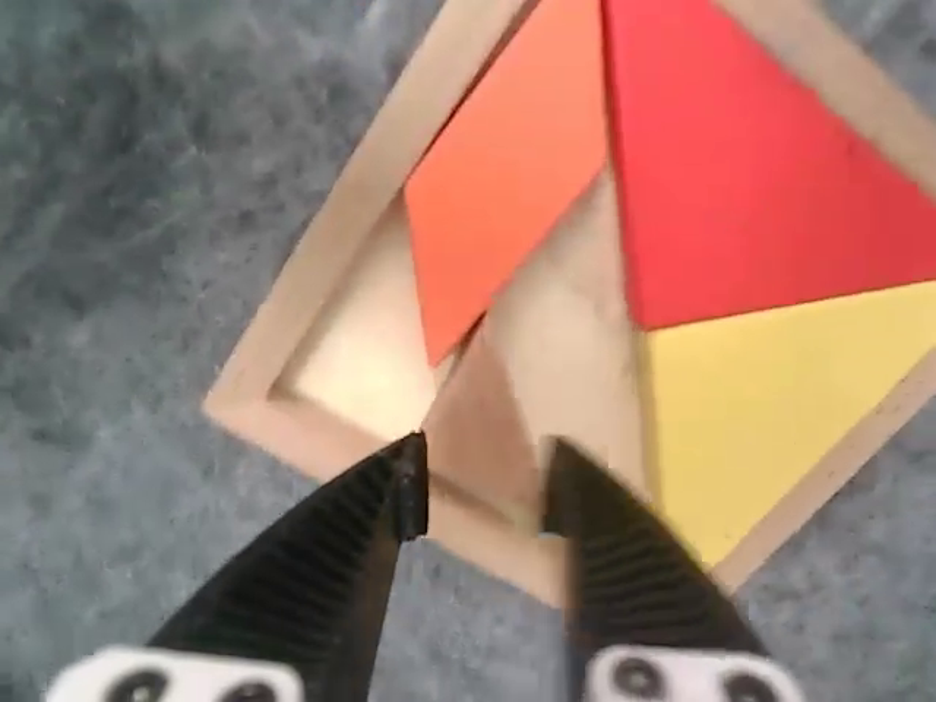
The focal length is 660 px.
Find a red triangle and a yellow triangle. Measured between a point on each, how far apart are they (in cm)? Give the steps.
Red triangle: pixel (758, 205), depth ≈ 11.7 cm
Yellow triangle: pixel (758, 391), depth ≈ 13.2 cm
Offset across the image ≈ 3.4 cm
Depth offset = 13.2 - 11.7 = 1.5 cm
Straight-line distance = sqrt(offset across the image^2 + depth offset^2) = sqrt(3.4^2 + 1.5^2) = 3.7 cm
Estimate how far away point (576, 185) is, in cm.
11.5
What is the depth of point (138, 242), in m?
0.13
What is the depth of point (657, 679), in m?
0.07
